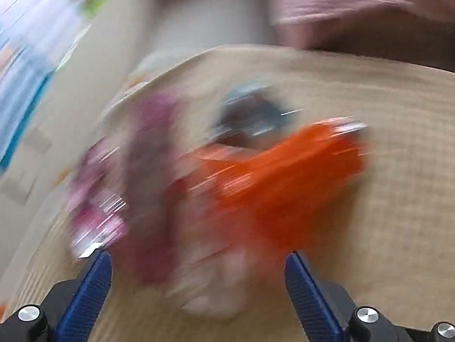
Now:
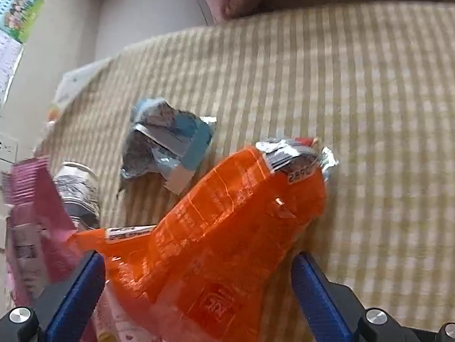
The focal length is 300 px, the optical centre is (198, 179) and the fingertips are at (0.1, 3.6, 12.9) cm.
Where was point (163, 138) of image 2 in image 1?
[255, 114]
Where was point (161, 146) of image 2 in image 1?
[252, 120]
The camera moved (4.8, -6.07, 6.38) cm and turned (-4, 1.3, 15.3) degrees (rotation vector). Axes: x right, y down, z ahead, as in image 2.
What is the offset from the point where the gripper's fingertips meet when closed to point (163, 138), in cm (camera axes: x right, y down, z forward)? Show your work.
In image 1: (255, 114)
Lens distortion: small
Corrected for the turn = (255, 114) rotated by (4, -1.3, -15.3) degrees = (227, 80)
Parallax in x = 227 - 163 = 64 px
Pixels from centre = 227 - 198 = 29 px
Depth = (focal length * move right - pixels from centre * move ahead) / parallax = (300 * 4.8 - 29 * 6.38) / 64 = (1440 - 185.02) / 64 = 1254.98 / 64 = 19.6 cm
Right of the camera = (x - centre x) * depth / focal length = (163 - 198) * 19.6 / 300 = -2.3 cm
Down from the camera = (y - centre y) * depth / focal length = (138 - 179) * 19.6 / 300 = -2.7 cm
From the fingertips = (right, down, depth) - fingertips = (-2.3, -2.7, 19.6) - (0.1, 3.6, 12.9) = (-2.4, -6.3, 6.7) cm
Between the fingers? no
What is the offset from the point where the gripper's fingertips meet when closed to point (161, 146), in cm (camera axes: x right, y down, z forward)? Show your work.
In image 1: (252, 120)
Lens distortion: small
Corrected for the turn = (252, 120) rotated by (4, -1.3, -15.3) degrees = (225, 87)
Parallax in x = 225 - 161 = 64 px
Pixels from centre = 225 - 198 = 27 px
Depth = (focal length * move right - pixels from centre * move ahead) / parallax = (300 * 4.8 - 27 * 6.38) / 64 = (1440 - 172.26) / 64 = 1267.74 / 64 = 19.8 cm
Right of the camera = (x - centre x) * depth / focal length = (161 - 198) * 19.8 / 300 = -2.4 cm
Down from the camera = (y - centre y) * depth / focal length = (146 - 179) * 19.8 / 300 = -2.2 cm
From the fingertips = (right, down, depth) - fingertips = (-2.4, -2.2, 19.8) - (0.1, 3.6, 12.9) = (-2.5, -5.8, 6.9) cm
Between the fingers? no
